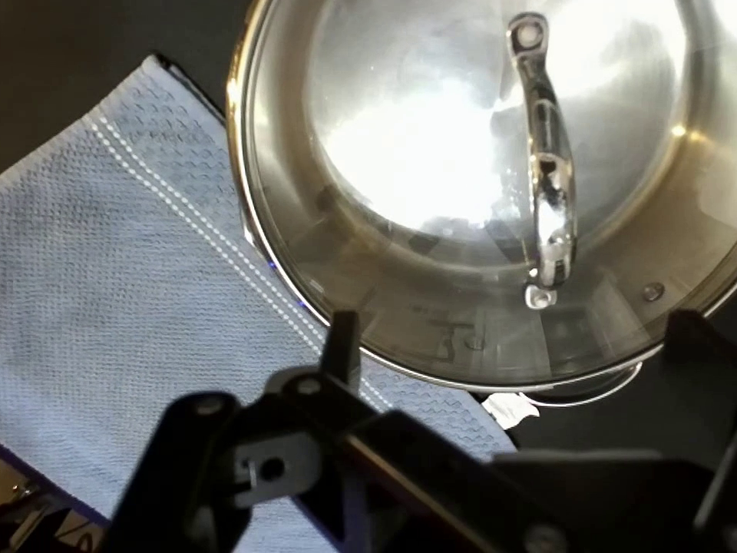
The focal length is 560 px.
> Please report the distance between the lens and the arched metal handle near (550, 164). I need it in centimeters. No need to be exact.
19
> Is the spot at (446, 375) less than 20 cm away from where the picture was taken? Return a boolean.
false
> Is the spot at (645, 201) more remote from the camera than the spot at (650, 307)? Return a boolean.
true
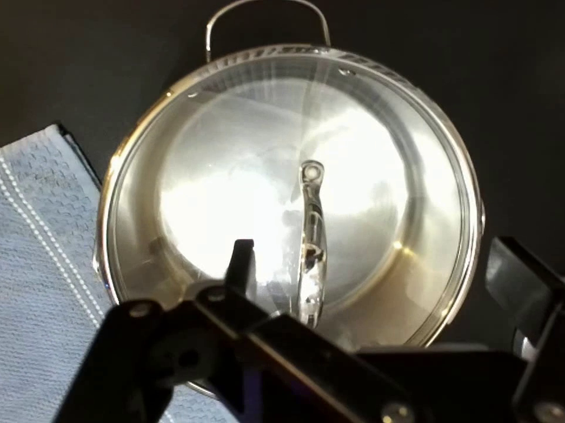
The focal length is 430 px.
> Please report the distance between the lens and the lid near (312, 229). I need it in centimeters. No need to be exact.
24
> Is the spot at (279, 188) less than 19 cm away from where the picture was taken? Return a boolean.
false
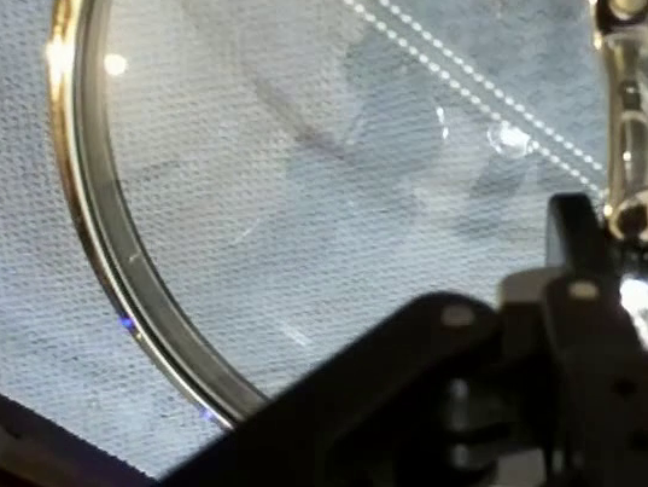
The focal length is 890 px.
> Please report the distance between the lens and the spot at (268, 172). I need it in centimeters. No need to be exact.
41
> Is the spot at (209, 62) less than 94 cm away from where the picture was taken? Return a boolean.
true
